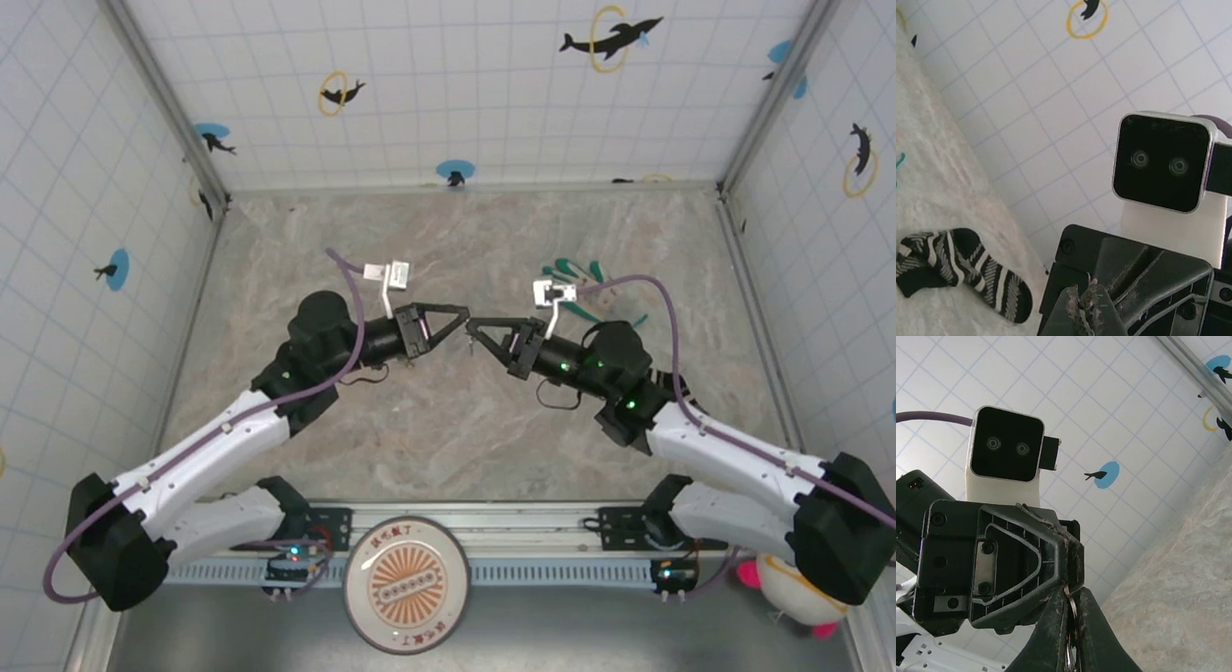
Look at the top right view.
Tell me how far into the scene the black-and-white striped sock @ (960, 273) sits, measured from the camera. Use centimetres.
approximately 49.4 cm
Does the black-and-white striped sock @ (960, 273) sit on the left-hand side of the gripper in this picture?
yes
